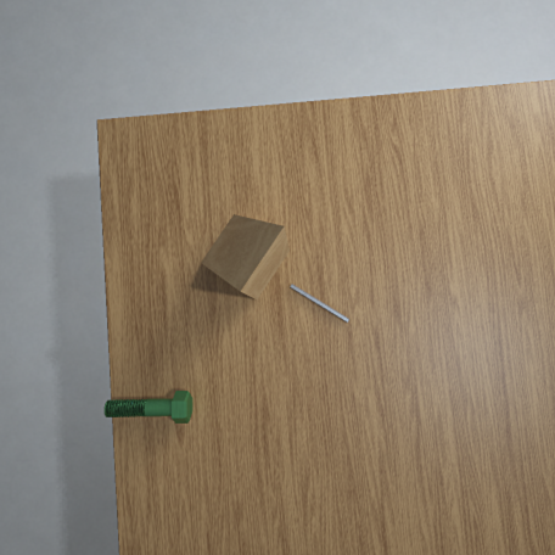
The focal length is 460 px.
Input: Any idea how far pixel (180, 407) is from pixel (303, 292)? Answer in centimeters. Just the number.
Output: 18.5
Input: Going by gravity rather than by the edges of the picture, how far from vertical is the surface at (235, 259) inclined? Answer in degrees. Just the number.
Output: 30
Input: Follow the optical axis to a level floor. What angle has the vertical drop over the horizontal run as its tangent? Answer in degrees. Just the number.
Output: 83
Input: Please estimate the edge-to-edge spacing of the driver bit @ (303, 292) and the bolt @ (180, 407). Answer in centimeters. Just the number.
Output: 16.3
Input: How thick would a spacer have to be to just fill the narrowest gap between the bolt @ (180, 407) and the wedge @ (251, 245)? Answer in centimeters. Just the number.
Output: 12.7
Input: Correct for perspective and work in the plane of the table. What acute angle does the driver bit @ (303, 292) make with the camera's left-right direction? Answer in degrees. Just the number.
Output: 32
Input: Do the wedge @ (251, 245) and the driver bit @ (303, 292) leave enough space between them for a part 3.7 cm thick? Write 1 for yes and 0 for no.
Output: 0
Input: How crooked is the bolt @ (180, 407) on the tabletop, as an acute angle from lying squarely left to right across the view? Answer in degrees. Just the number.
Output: 1
